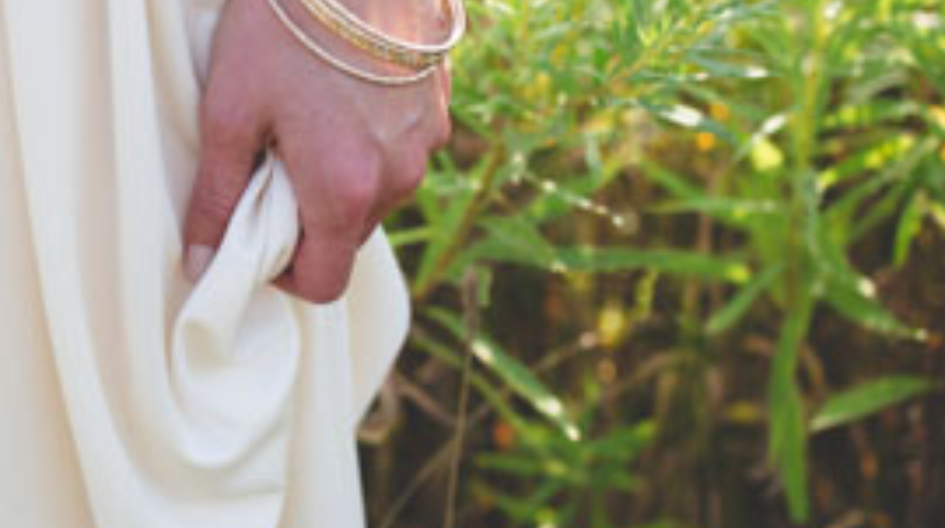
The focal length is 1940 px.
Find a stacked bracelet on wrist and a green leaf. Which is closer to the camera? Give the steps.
Stacked bracelet on wrist: pixel (344, 19), depth ≈ 58.6 cm
Green leaf: pixel (789, 410), depth ≈ 78.3 cm
Depths: 58.6 < 78.3
Closer to the camera: stacked bracelet on wrist
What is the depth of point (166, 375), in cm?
60.3
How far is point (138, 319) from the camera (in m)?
0.598
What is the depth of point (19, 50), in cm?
58.7
